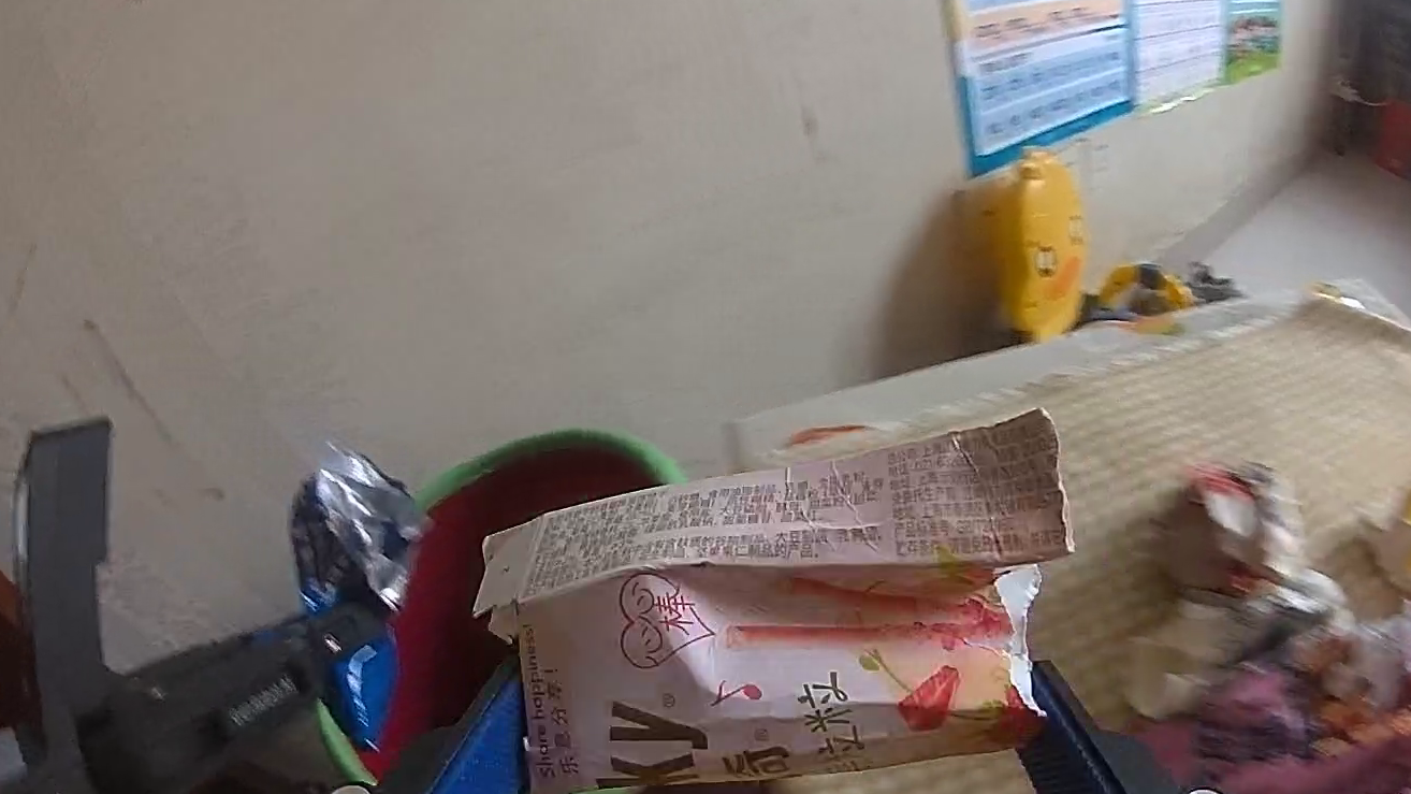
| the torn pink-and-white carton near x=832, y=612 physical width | 5.0 centimetres |
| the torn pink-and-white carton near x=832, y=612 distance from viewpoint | 9.8 centimetres |
